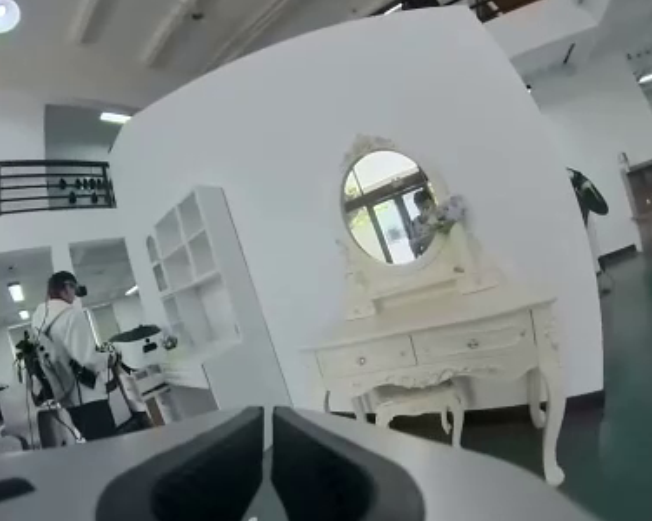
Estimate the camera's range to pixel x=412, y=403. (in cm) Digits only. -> 112
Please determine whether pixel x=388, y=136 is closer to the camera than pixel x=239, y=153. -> Yes.
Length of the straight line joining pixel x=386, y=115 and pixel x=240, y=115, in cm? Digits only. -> 104
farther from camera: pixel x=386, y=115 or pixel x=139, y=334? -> pixel x=139, y=334
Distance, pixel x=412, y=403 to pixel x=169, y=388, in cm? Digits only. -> 169
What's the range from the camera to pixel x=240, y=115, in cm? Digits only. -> 169
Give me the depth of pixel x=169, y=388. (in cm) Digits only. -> 162
